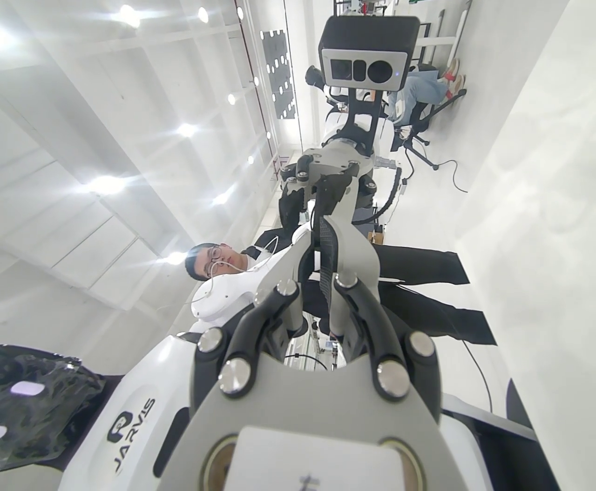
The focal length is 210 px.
From where the picture was taken, pixel (71, 169) is about 7.9 ft away.
The distance from pixel (421, 149) to pixel (146, 410) is 10.1 ft.
Pixel (166, 261) has a depth from the camera of 11.0 ft.
The distance between the lens and pixel (429, 227) is 7.5 ft.
Pixel (257, 48) is at a depth of 15.0 ft.
Comparing pixel (461, 385) and pixel (146, 410), the more distant object is pixel (461, 385).
